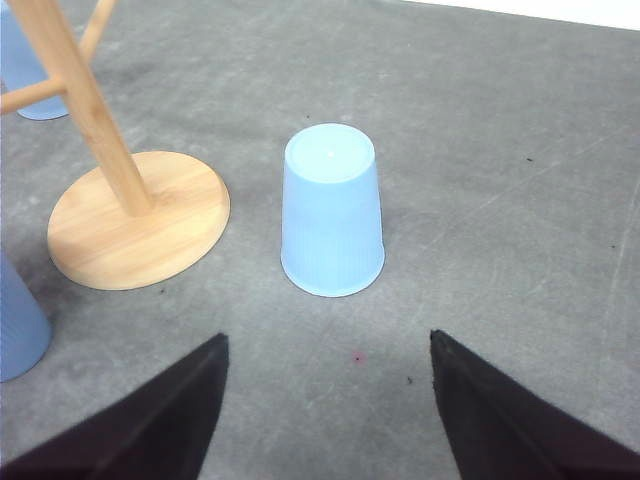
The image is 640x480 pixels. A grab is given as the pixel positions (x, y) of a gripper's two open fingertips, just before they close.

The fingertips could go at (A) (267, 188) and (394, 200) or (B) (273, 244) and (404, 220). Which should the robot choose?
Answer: A

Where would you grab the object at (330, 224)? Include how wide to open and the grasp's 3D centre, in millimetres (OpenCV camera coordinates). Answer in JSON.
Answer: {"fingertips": [[267, 197], [392, 193]], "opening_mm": 83, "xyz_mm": [1, -29, 301]}

